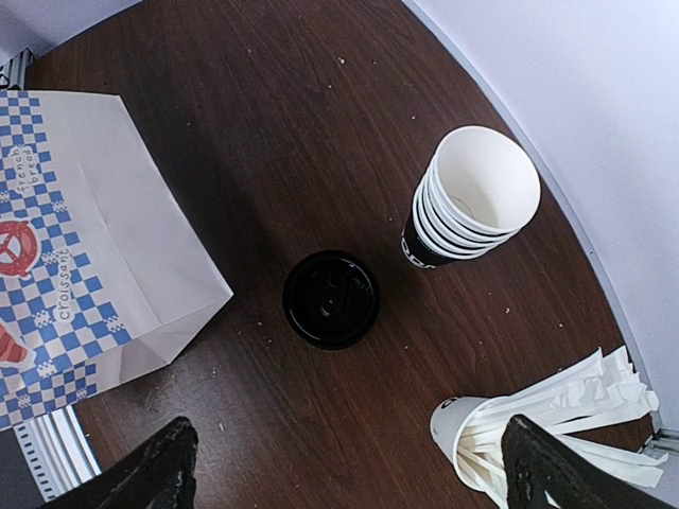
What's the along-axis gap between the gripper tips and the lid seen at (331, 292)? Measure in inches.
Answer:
The lid seen at (331, 292): 9.2 inches.
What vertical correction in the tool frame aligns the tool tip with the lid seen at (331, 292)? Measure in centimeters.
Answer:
It's 8.4 centimeters down in the gripper's frame.
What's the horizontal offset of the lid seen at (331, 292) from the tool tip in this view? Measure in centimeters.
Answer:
1.5 centimeters to the left or so.
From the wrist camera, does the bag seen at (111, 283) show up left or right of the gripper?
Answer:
Left for the bag seen at (111, 283).
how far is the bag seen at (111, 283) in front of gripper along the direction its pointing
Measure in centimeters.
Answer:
13.3 centimeters in the pointing direction.
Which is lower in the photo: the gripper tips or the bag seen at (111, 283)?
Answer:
In the photo, the gripper tips appear lower than the bag seen at (111, 283).
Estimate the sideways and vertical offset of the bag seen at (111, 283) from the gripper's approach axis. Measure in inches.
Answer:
Move 6.7 inches to the left and 0.9 inches down.
